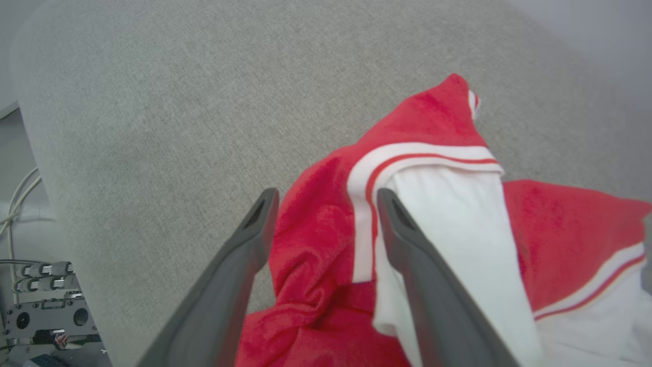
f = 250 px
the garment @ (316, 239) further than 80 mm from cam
yes
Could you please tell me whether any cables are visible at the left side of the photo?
Yes, there are some cables at the left edge of the photo.
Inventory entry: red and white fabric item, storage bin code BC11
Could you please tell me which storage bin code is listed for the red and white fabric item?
The listed storage bin code is BC11.
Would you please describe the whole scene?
A crumpled piece of red and white fabric lies on a grey surface, with two dark gripper fingers reaching in from the bottom of the view. At the lower left, beyond the edge of the surface, there is some metal hardware with cables.
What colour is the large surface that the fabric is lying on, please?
The surface is grey.
